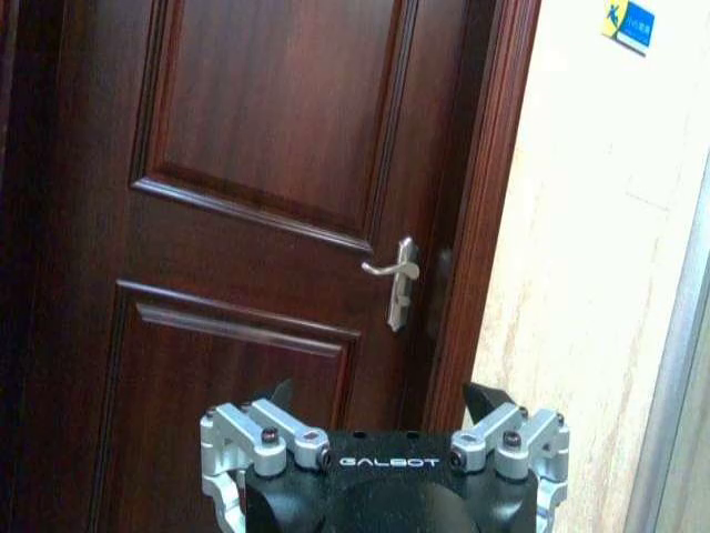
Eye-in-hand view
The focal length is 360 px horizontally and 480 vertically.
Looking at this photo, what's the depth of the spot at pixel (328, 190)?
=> about 704 millimeters
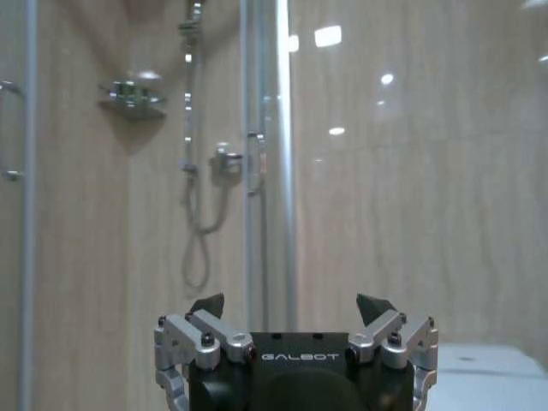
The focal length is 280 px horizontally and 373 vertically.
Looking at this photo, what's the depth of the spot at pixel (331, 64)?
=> about 1301 millimeters
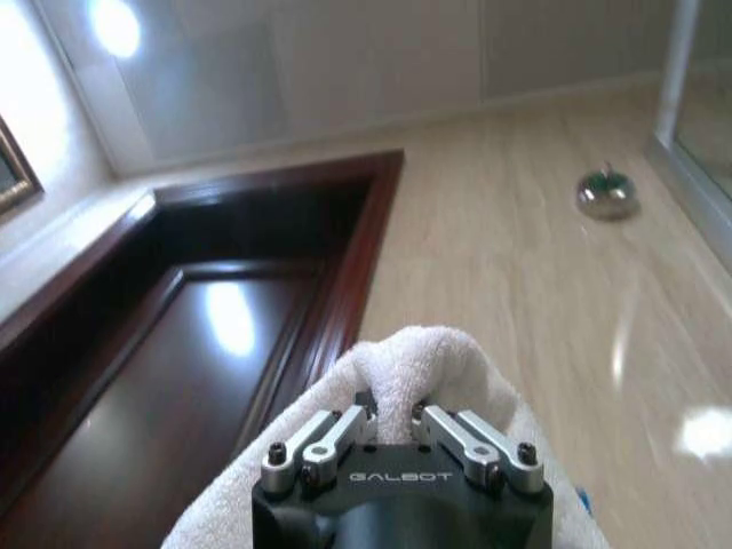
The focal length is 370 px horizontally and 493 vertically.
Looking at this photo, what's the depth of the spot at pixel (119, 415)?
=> about 735 millimeters
